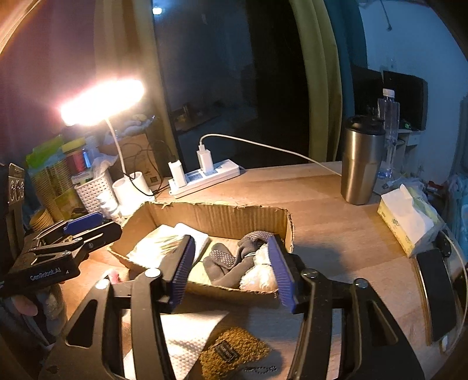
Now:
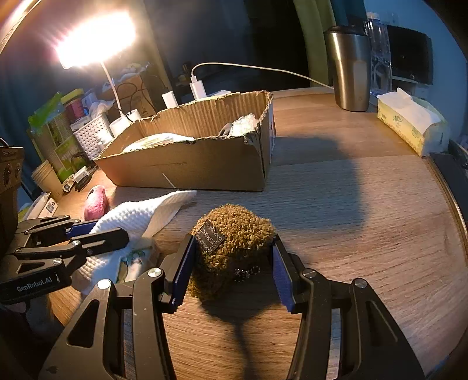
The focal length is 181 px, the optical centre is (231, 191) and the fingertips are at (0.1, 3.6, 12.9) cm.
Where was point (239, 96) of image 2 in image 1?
[259, 209]
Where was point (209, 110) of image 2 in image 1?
[226, 215]
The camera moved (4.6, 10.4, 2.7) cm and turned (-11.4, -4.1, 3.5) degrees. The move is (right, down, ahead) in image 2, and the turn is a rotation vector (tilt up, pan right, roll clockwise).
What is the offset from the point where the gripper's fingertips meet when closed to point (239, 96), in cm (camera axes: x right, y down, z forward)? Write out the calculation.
Same point in image 1: (259, 209)
Lens distortion: too large to triangulate
Depth ≈ 22.5 cm
Right of the camera ≈ 1.2 cm
Down from the camera ≈ -13.0 cm
Offset = (right, down, depth) - fingertips = (1.2, -13.0, 22.5) - (0.1, 3.6, 12.9) = (1.1, -16.6, 9.6) cm
Between the fingers? no
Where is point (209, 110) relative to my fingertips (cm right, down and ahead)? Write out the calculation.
Same point in image 1: (226, 215)
Lens distortion: too large to triangulate
Depth ≈ 25.2 cm
Right of the camera ≈ -3.3 cm
Down from the camera ≈ -12.2 cm
Offset = (right, down, depth) - fingertips = (-3.3, -12.2, 25.2) - (0.1, 3.6, 12.9) = (-3.4, -15.8, 12.3) cm
Between the fingers? no
